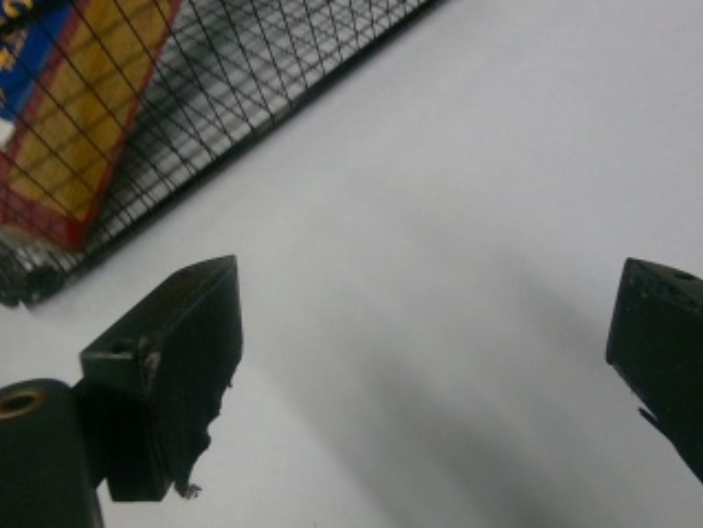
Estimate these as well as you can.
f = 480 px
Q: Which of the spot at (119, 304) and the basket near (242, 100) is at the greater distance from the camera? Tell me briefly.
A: My answer is the basket near (242, 100).
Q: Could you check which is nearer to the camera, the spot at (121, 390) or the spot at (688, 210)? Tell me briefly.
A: That would be the spot at (121, 390).
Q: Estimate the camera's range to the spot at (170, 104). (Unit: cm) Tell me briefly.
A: 28.6 cm from the camera.
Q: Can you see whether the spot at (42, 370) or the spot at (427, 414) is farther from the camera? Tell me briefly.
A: I think the spot at (42, 370).
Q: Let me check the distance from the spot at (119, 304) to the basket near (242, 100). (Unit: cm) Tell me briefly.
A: Best guess: 13.3 cm.
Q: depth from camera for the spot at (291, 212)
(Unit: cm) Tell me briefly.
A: Around 23.0 cm.
